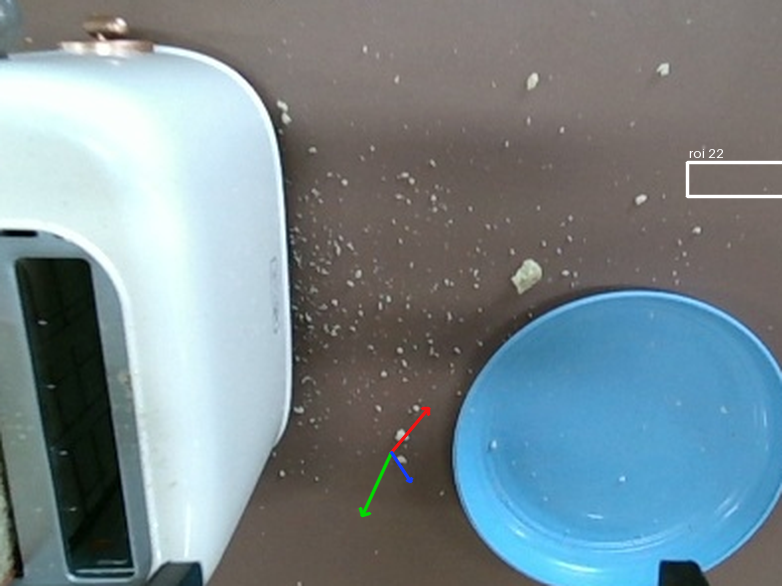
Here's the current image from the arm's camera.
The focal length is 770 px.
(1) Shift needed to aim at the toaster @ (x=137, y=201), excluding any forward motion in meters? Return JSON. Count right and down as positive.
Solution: {"right_m": -0.103, "down_m": -0.082}
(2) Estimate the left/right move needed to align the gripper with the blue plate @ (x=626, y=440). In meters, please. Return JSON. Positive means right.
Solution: {"right_m": 0.096}
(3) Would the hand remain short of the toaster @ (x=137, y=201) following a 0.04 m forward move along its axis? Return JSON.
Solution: {"value": true}
